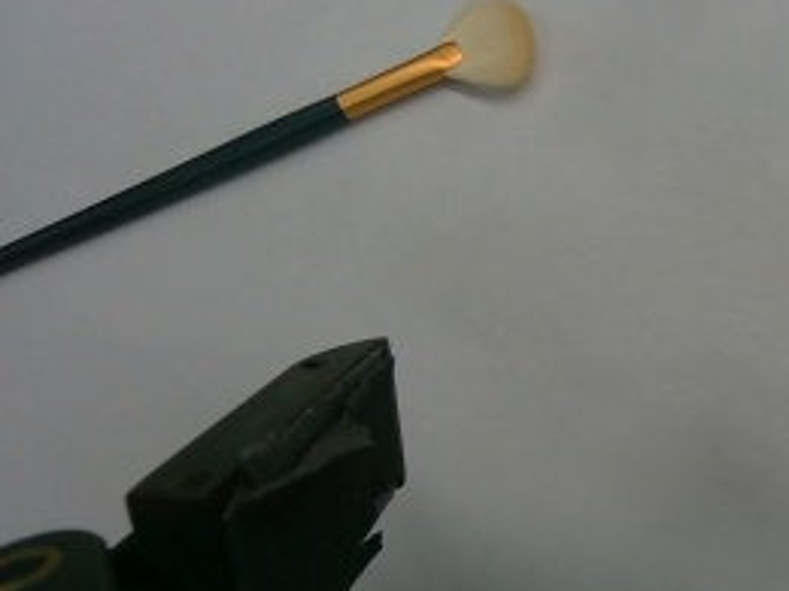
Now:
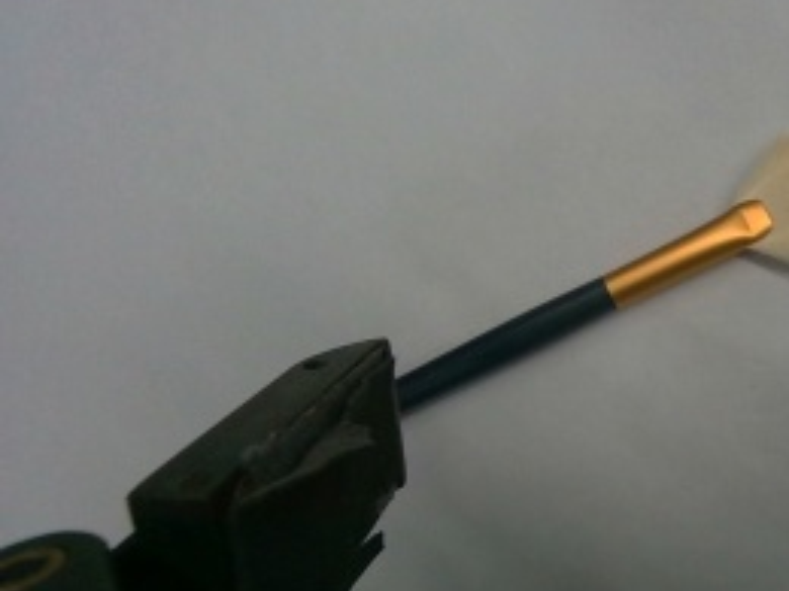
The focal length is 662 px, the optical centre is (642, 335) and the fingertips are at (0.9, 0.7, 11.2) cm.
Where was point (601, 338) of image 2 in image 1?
[337, 147]
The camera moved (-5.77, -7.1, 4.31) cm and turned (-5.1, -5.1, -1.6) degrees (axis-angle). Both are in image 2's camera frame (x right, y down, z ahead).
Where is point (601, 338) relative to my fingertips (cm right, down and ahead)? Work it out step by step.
Match in image 1: (337, 147)
Lens distortion: small
Without the rotation = (337, 147) rotated by (5.1, 5.1, 1.6) degrees = (404, 82)
Shift in y = 82 - 338 = -256 px
Pixels from centre = 82 - 335 = -253 px
Depth = (focal length * move down - pixels from centre * move ahead) / shift = (662 * (-7.1) - (-253) * 4.31) / (-256) = (-4700.2 - (-1090.43)) / (-256) = -3609.77 / (-256) = 14.1 cm
Right of the camera = (x - centre x) * depth / focal length = (601 - 642) * 14.1 / 662 = -0.9 cm
Down from the camera = (y - centre y) * depth / focal length = (338 - 335) * 14.1 / 662 = 0.1 cm
From the fingertips = (right, down, depth) - fingertips = (-0.9, 0.1, 14.1) - (0.9, 0.7, 11.2) = (-1.8, -0.6, 2.9) cm
Would closing now pinch that exact spot? no
